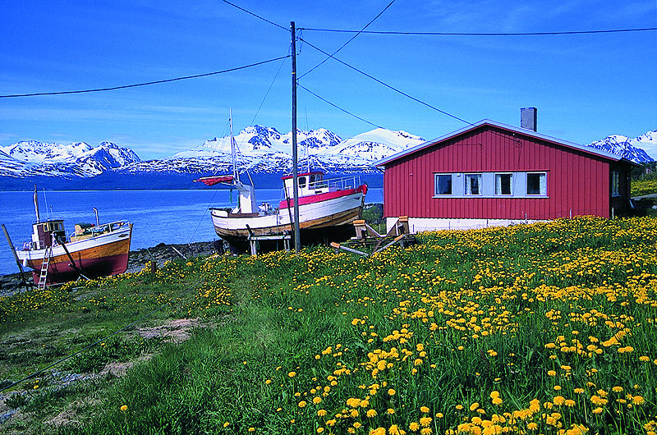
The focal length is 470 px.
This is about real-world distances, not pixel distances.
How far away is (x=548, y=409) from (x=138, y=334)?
8450 millimetres

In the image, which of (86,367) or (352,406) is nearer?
(352,406)

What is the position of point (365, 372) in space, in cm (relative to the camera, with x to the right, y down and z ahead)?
(42, 172, 527)

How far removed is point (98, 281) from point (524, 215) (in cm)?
1986

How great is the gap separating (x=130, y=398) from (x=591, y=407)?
503cm

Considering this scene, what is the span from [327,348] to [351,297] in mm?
3268

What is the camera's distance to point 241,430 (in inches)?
187

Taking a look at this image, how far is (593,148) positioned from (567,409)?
21.3m

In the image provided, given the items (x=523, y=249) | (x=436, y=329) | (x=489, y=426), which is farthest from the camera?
(x=523, y=249)

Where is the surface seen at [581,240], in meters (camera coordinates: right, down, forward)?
(7.47, 0.69, 13.98)

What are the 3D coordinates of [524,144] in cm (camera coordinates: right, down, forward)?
(960, -356, 2325)

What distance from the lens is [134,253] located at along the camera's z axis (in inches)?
1634

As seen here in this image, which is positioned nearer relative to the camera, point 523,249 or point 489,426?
point 489,426

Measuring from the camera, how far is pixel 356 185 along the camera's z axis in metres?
28.8

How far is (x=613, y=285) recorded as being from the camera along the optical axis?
7.89m

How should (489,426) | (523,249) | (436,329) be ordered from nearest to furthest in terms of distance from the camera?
(489,426) < (436,329) < (523,249)

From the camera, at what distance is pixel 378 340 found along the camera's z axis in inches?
249

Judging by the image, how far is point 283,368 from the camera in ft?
19.8

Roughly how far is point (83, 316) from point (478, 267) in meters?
10.6

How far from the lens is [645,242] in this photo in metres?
13.2

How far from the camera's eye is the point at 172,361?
23.4ft

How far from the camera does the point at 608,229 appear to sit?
52.8 feet

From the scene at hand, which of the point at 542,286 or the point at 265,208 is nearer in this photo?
the point at 542,286
